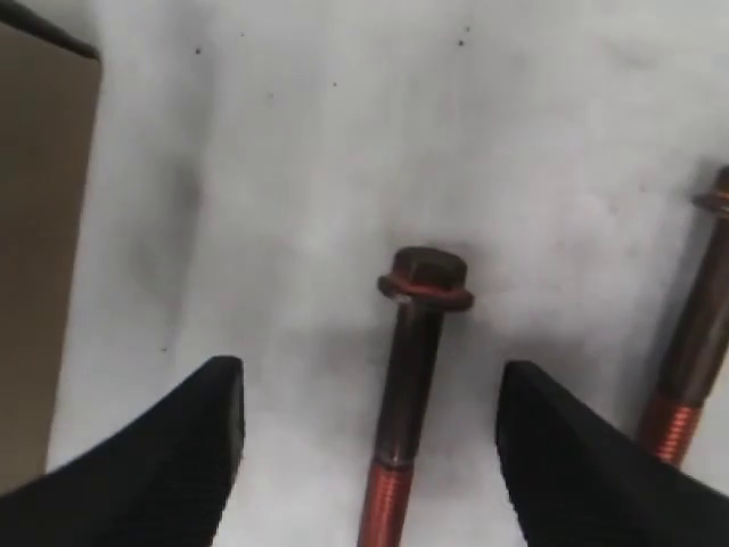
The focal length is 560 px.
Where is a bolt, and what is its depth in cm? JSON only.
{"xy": [415, 342], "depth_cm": 12.3}
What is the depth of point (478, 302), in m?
0.13
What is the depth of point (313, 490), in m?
0.14
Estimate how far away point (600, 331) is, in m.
0.13
